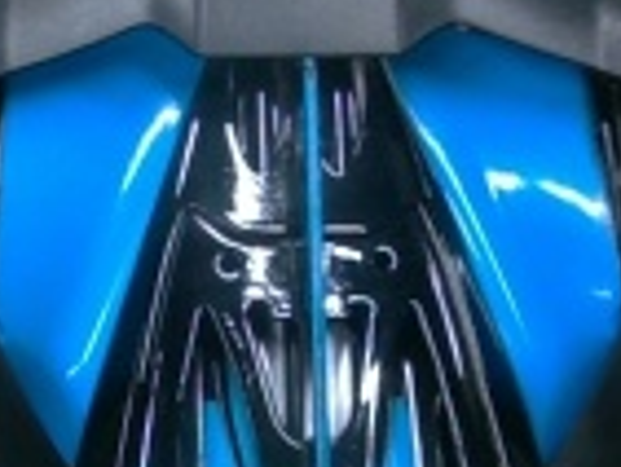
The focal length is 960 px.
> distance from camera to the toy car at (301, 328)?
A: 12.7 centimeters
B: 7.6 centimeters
B: 7.6 centimeters
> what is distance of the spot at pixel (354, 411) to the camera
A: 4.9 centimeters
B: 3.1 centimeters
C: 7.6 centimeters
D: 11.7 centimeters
C: 7.6 centimeters
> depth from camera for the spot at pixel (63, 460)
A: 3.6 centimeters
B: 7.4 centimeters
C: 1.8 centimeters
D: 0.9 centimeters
B: 7.4 centimeters
